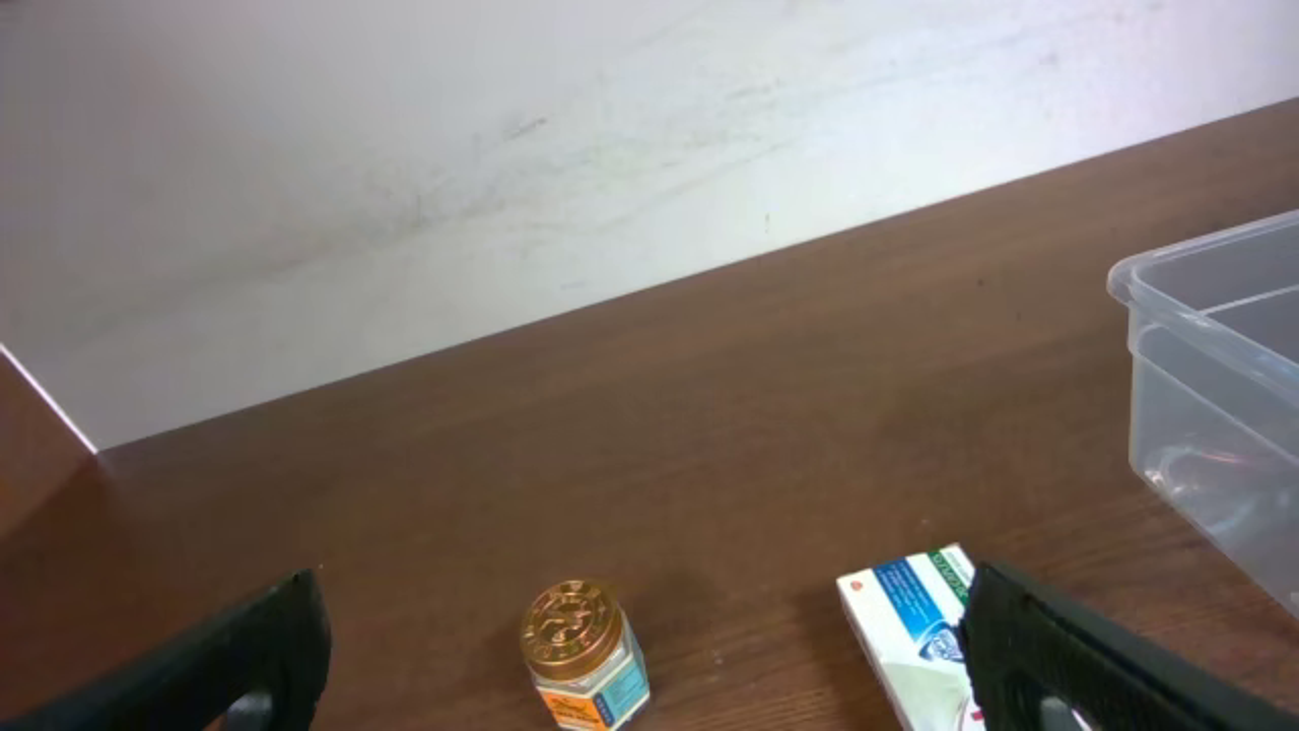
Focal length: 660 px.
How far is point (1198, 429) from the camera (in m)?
0.251
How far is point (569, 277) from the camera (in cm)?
61.7
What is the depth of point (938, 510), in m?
0.310
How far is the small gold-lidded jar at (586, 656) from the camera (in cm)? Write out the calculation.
Physical span ≈ 3.9 cm
Edges: (535, 678), (634, 637)
Apparent span = √((634 - 535)² + (678 - 637)²) = 107 px
Depth = focal length × physical span / apparent span = 660 × 3.9 / 107 = 24.1 cm
